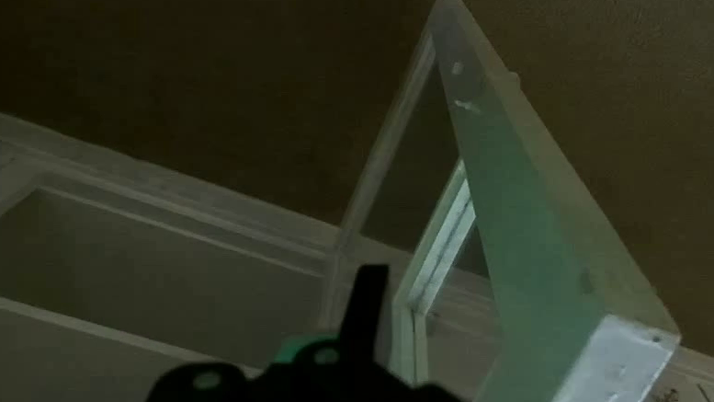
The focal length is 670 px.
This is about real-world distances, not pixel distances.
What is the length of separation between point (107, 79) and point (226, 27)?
0.222m

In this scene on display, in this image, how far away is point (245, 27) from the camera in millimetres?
1138

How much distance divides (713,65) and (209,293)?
96.4 cm

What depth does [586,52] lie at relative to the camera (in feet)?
3.697

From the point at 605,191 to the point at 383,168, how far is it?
1.480ft

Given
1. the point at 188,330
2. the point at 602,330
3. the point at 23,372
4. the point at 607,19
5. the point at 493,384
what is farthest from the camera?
the point at 188,330

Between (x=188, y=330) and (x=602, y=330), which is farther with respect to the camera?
(x=188, y=330)

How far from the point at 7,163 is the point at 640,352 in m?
1.138

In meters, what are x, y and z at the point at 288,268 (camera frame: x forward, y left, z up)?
(1.176, 0.114, -0.114)

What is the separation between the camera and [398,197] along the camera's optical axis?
1.234 meters

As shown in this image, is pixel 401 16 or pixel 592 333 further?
pixel 401 16

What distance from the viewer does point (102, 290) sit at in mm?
1195

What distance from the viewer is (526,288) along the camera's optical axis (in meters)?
0.249

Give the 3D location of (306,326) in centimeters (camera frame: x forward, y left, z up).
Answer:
(117.4, 8.3, -21.3)

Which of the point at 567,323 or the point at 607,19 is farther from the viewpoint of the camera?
the point at 607,19

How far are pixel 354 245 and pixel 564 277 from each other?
1.012 metres

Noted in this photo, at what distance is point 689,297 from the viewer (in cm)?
131.5

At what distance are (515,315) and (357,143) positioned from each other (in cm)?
97.4

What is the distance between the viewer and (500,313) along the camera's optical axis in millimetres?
266

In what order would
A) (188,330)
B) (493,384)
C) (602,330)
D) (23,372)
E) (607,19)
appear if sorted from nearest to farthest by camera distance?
(602,330), (493,384), (23,372), (607,19), (188,330)

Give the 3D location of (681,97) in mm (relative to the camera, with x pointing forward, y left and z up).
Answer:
(1149, -583, 186)

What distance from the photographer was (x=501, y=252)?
29.1cm

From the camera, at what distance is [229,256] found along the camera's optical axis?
117.4 centimetres
